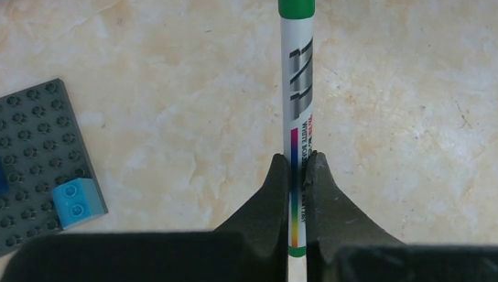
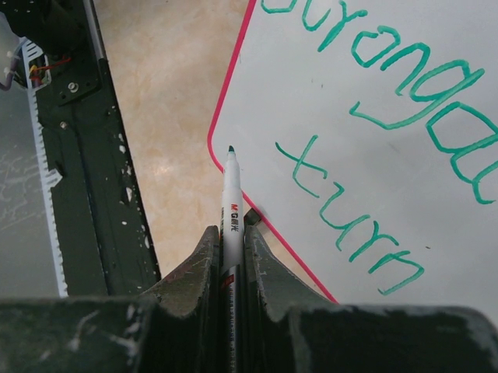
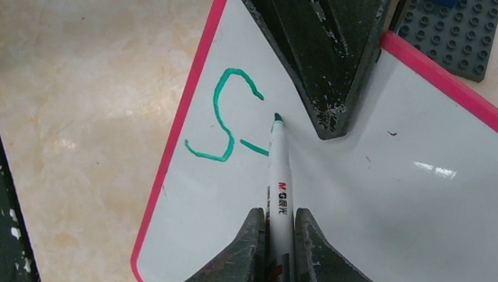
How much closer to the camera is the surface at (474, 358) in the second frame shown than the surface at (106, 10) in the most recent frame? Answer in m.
0.392 meters.

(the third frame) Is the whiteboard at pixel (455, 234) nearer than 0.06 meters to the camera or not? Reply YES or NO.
NO.

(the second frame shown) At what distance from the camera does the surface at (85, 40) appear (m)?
Roughly 0.471 meters.

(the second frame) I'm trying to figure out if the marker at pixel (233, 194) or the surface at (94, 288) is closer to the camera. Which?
The marker at pixel (233, 194).

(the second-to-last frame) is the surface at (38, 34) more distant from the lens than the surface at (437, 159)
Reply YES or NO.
YES.

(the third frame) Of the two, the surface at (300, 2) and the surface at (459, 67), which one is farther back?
The surface at (459, 67).

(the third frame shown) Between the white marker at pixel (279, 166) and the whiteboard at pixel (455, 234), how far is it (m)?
Roughly 0.080 meters.

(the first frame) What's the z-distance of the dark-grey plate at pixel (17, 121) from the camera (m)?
Roughly 0.365 meters.

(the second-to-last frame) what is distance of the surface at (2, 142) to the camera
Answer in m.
Roughly 0.474 meters.

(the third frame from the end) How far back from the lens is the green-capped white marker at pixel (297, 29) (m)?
Roughly 0.110 meters.

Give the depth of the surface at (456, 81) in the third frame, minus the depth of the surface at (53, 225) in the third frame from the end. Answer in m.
-0.219 meters.

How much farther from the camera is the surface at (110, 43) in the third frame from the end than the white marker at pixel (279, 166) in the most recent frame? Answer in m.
0.233 meters.

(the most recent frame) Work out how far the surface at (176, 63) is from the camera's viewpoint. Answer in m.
Roughly 0.401 meters.

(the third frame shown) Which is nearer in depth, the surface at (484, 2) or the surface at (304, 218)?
The surface at (304, 218).

